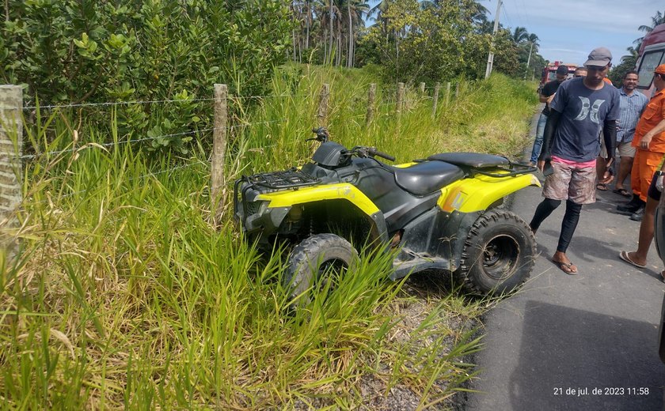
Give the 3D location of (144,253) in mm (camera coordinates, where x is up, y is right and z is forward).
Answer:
(-287, -1126, 2816)

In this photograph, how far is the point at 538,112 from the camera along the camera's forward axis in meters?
19.8

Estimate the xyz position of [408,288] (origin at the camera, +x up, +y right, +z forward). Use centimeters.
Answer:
(-65, 60, 367)

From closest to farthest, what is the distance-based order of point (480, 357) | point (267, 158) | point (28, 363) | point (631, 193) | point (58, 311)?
point (28, 363) → point (58, 311) → point (480, 357) → point (267, 158) → point (631, 193)

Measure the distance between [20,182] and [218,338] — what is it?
4.06 ft

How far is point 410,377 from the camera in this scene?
102 inches

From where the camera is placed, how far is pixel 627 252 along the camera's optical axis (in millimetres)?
4734

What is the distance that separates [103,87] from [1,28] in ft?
2.48

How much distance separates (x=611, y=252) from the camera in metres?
4.87

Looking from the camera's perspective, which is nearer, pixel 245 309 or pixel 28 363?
pixel 28 363

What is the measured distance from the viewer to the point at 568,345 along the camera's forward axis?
314cm

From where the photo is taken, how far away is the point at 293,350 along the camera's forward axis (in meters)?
2.52

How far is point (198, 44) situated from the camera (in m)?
4.21

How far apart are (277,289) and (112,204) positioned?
1.17 meters

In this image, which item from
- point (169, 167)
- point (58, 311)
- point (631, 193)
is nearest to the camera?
point (58, 311)

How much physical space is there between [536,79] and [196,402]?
286 ft

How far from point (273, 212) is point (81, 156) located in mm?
1528

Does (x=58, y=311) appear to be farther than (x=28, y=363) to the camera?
Yes

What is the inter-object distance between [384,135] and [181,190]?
11.3 ft

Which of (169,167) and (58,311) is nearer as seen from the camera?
(58,311)

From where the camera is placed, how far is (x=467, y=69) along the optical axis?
17.8 m

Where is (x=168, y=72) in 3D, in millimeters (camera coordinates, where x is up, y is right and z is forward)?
(1159, -1428, 4086)

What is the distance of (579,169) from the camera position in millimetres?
4223
